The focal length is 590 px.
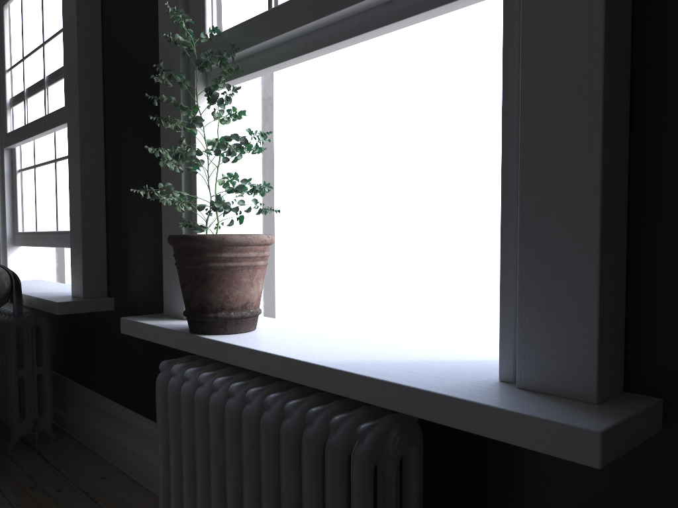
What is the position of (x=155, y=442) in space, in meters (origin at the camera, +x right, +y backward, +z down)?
(-0.90, -2.87, 0.87)

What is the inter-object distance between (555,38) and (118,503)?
105 inches

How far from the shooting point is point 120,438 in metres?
3.18

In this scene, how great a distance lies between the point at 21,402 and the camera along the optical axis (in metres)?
3.54

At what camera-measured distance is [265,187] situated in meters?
1.99

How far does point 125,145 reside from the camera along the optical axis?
3.05 m

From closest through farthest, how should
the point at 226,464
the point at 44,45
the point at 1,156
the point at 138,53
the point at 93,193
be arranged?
the point at 226,464 → the point at 138,53 → the point at 93,193 → the point at 44,45 → the point at 1,156

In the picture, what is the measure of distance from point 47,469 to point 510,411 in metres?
2.89

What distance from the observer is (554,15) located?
120cm

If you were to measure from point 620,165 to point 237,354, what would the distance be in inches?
46.5

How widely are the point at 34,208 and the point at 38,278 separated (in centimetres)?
78

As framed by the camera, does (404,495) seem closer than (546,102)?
No

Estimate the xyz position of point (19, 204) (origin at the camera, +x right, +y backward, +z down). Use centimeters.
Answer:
(-236, -433, -46)

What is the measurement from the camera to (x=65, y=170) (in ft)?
11.9

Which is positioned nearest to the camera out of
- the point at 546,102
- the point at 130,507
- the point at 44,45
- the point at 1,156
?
the point at 546,102

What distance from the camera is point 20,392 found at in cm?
354

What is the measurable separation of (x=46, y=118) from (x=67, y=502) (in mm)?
2247

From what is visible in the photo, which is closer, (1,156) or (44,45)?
(44,45)

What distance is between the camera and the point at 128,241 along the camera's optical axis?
3.07 metres

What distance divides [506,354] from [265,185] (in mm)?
1030

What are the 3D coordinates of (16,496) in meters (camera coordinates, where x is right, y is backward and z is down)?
(-1.55, -2.82, 1.11)

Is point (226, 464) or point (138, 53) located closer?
point (226, 464)

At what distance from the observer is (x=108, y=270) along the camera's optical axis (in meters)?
3.27
